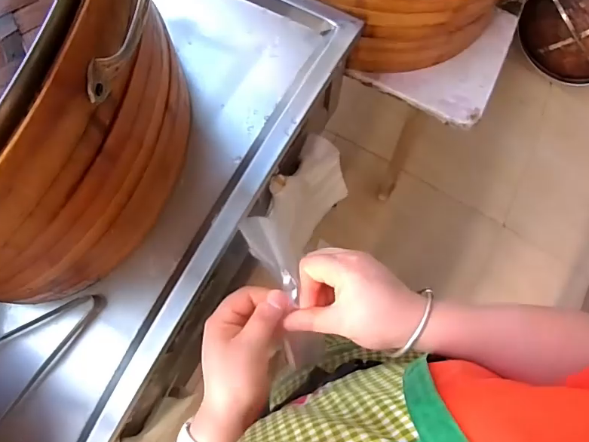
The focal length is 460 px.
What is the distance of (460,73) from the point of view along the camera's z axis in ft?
2.15

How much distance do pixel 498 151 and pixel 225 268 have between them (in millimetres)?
1112

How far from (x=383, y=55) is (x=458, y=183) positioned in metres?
0.86

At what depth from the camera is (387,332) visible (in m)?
0.34

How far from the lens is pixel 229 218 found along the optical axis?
18.79 inches

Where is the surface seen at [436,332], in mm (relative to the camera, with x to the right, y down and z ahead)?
(108, 85, 333)

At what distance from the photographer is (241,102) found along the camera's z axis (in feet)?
1.74

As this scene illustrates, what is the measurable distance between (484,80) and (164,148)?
49.5 cm

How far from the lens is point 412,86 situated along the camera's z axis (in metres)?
0.65

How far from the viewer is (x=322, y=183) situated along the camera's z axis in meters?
0.71

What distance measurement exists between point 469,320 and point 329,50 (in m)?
0.34

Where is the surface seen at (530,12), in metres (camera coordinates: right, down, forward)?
(0.800, -0.695, 1.295)

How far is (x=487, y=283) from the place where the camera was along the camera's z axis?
1.33m

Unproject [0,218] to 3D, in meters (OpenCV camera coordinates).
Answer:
(-0.188, 0.000, 0.253)

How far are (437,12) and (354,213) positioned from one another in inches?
34.25

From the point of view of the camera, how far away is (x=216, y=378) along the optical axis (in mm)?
344

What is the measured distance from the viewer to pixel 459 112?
64.2 cm
